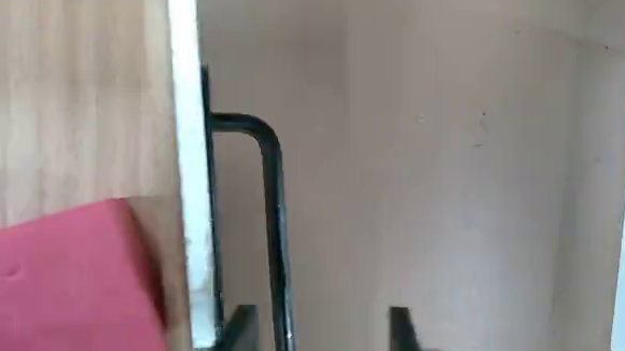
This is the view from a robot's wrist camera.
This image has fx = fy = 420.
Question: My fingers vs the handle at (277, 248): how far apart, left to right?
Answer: Left: 2.6 centimetres

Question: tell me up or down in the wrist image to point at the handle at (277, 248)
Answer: Up

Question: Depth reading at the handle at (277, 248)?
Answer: 20.3 centimetres

